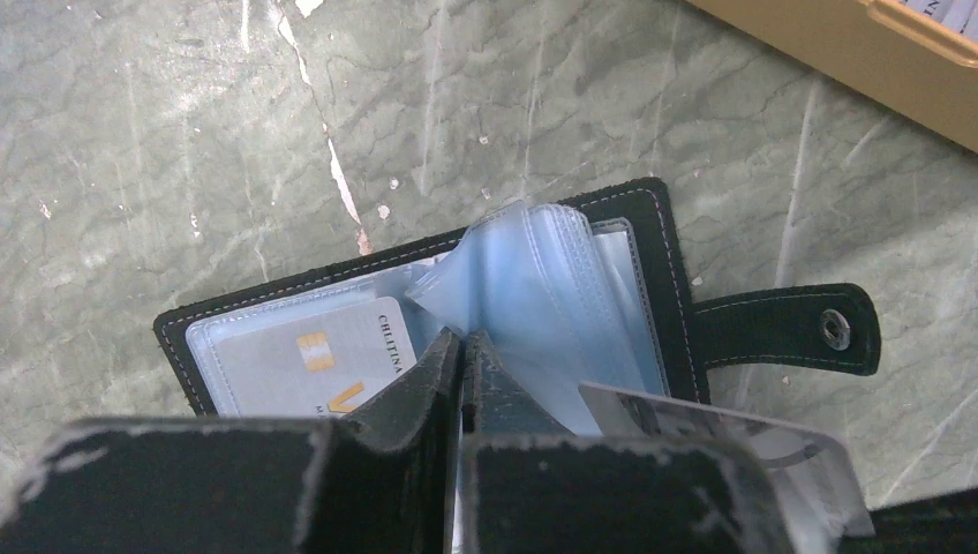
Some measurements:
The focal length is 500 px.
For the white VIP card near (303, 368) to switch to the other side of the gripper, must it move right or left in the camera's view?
Right
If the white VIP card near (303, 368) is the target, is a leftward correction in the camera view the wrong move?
No
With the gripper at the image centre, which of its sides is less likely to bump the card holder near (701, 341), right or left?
Left
